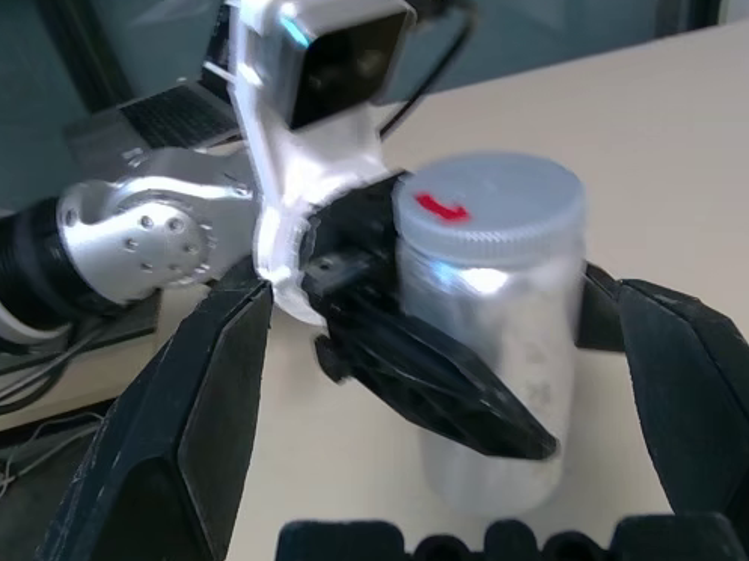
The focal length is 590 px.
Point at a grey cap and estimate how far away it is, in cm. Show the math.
Position in the image: (476, 207)
Endpoints: (395, 215), (583, 201)
Size in the image = sqrt((583 - 395)**2 + (215 - 201)**2) = 189 px
Real size ~ 5.2 cm
Distance = focal length * real size / size in the image = 590 * 5.2 / 189 = 16.2 cm
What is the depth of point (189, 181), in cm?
27.0
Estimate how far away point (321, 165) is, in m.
0.23
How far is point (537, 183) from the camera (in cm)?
16.6
